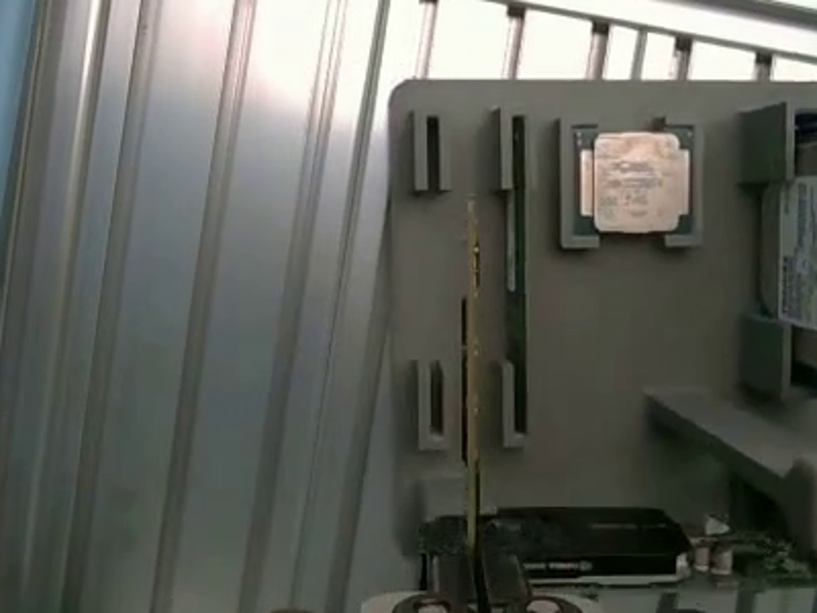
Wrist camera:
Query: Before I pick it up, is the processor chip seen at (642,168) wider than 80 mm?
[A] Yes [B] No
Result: B
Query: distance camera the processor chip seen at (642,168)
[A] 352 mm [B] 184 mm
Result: A
